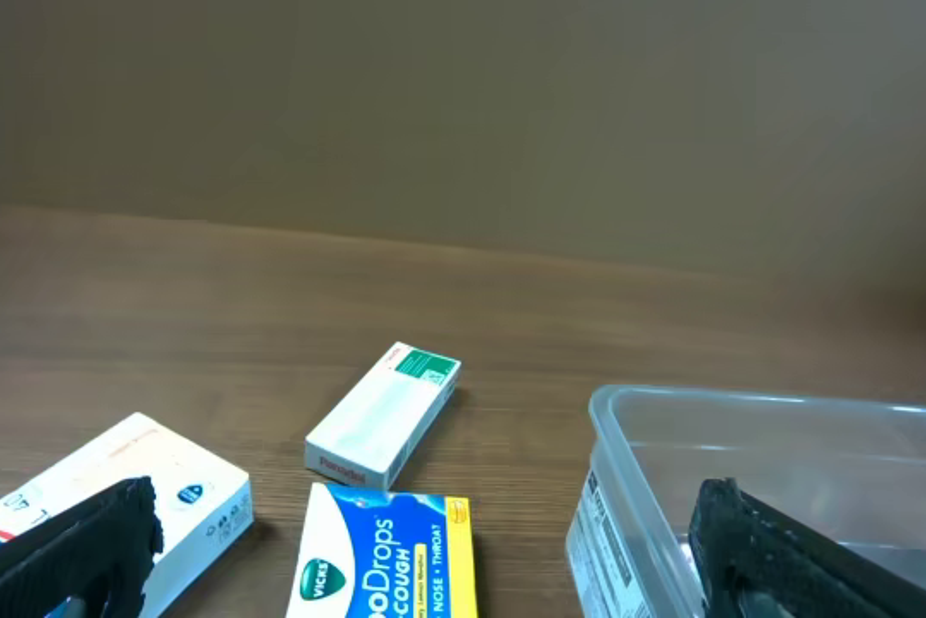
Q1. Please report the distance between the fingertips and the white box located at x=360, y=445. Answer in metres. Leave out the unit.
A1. 0.217

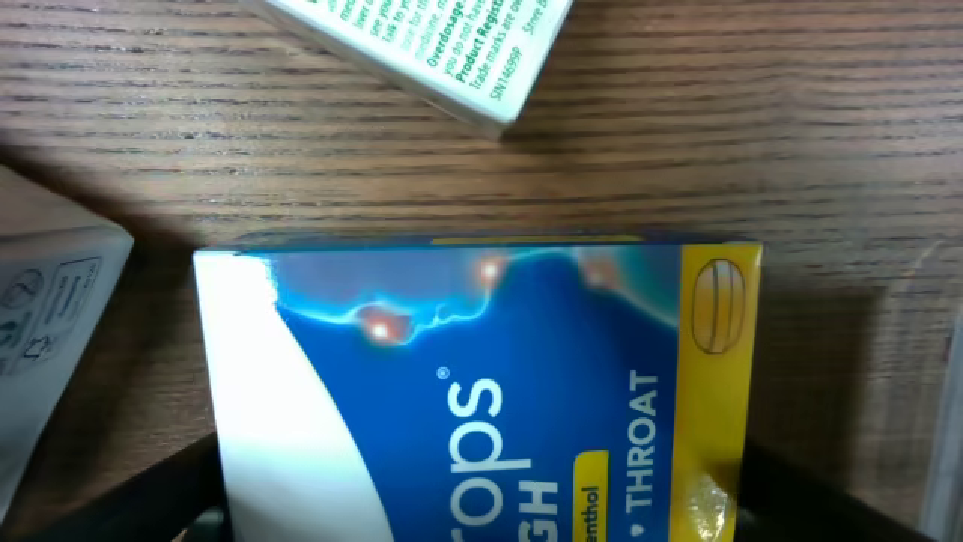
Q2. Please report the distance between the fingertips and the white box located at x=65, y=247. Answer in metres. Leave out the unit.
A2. 0.076

